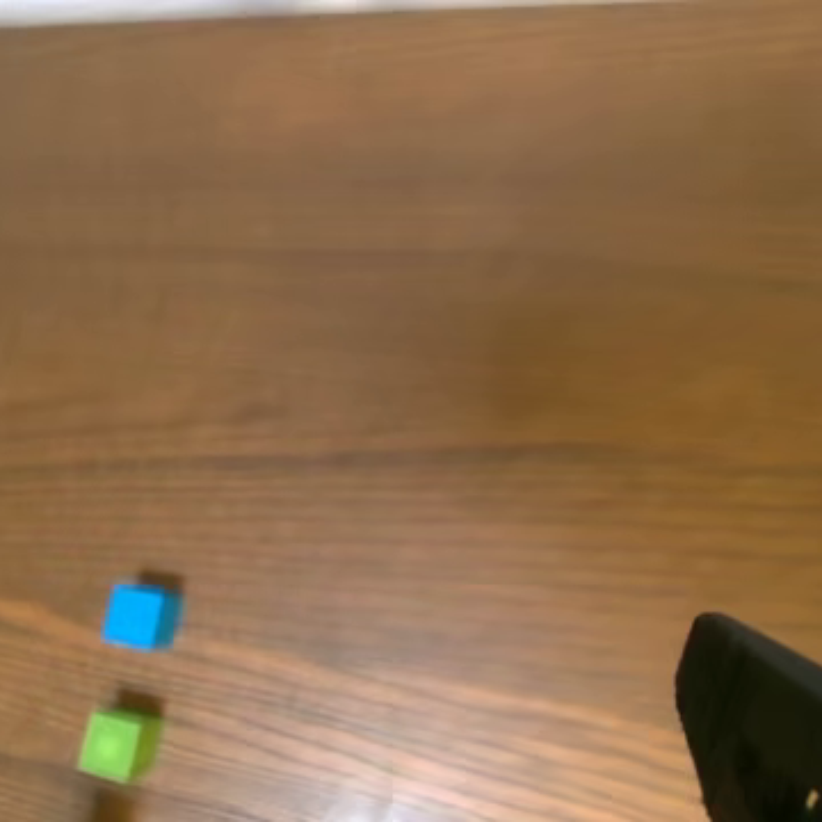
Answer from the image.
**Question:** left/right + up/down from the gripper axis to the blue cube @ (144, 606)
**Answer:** left: 0.085 m, down: 0.172 m

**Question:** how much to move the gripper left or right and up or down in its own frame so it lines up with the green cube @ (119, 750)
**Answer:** left: 0.092 m, down: 0.219 m

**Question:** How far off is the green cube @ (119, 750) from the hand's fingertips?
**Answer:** around 0.281 m

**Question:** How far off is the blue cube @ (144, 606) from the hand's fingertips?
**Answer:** around 0.274 m

